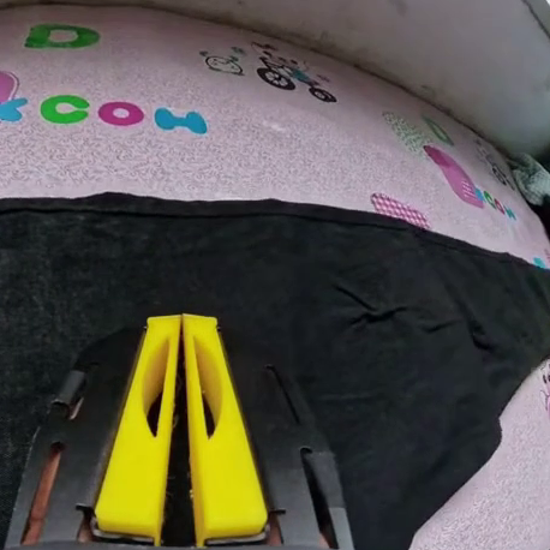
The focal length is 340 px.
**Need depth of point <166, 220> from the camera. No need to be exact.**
258mm.

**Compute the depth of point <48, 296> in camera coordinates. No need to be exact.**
178mm.

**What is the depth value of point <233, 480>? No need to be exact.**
64mm.

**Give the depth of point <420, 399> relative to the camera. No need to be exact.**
295mm.

